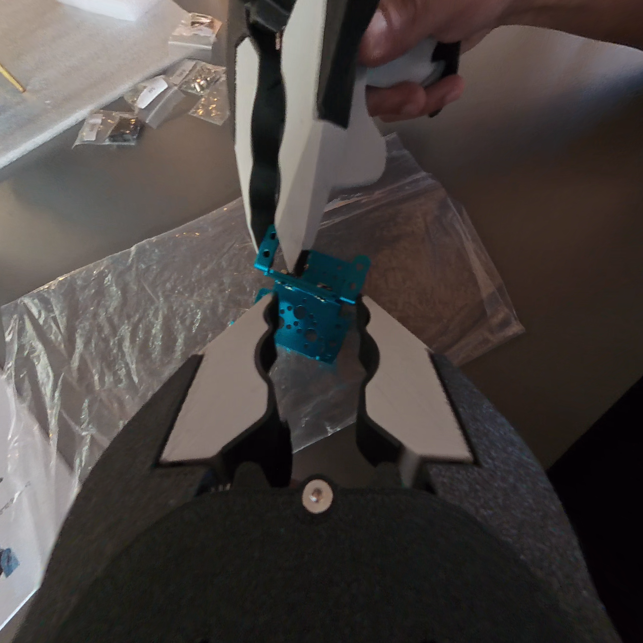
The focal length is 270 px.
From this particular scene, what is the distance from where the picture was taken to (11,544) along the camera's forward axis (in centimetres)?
14.3

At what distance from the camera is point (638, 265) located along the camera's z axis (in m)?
0.161

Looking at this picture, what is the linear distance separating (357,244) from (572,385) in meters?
0.144

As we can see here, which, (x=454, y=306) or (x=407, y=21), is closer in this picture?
(x=407, y=21)

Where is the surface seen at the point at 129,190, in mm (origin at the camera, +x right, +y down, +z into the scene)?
(-153, -105, 216)

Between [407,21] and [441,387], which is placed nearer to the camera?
[441,387]

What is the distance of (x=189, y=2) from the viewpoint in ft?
0.961

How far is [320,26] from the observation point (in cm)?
8.9

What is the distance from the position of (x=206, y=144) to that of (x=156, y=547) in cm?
26.6

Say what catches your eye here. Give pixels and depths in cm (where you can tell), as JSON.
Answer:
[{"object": "white foam sheet", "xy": [52, 69], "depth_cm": 26.9}, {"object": "crumpled clear plastic bag", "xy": [104, 313]}, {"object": "blue perforated metal bracket assembly", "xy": [306, 324], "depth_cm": 14.6}, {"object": "dark table", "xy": [522, 243], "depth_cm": 17.2}]

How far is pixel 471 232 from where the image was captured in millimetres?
177

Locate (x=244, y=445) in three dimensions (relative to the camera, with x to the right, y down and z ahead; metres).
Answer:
(-0.019, 0.030, 0.066)

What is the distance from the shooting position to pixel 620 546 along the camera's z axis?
0.116 metres

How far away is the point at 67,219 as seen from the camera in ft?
0.697

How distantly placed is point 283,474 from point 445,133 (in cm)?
26.0

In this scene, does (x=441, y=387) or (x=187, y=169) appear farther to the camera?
(x=187, y=169)

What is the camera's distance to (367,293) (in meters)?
0.171

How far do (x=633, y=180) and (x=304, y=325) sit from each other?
23.9 cm
